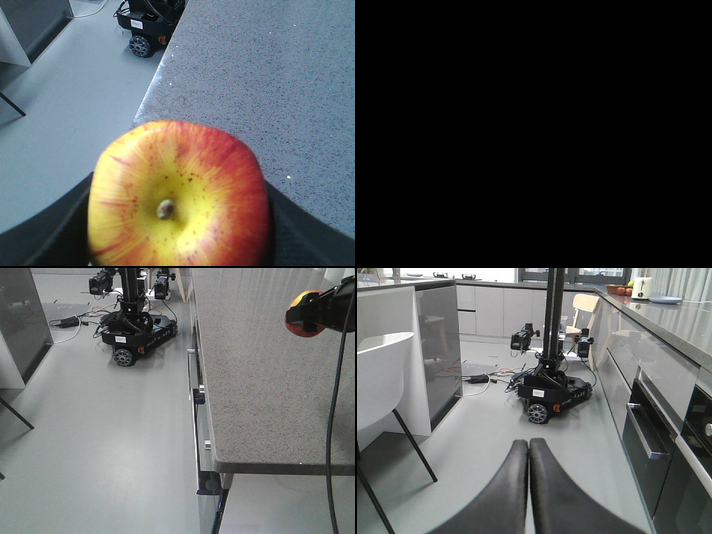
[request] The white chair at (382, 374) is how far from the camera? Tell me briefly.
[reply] About 0.96m from the camera.
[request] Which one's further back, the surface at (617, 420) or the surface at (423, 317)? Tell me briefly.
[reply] The surface at (617, 420), I'd say.
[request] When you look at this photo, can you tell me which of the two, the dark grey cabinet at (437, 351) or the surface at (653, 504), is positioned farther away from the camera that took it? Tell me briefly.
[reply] The dark grey cabinet at (437, 351), by depth.
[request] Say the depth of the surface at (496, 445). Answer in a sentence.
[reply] The depth is 1.71m.
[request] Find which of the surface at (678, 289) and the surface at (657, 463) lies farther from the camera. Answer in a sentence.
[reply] I'd go with the surface at (678, 289).
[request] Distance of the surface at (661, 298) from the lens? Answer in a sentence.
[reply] The depth is 1.94m.
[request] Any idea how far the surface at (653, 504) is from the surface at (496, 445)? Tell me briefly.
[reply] Best guess: 0.93m.
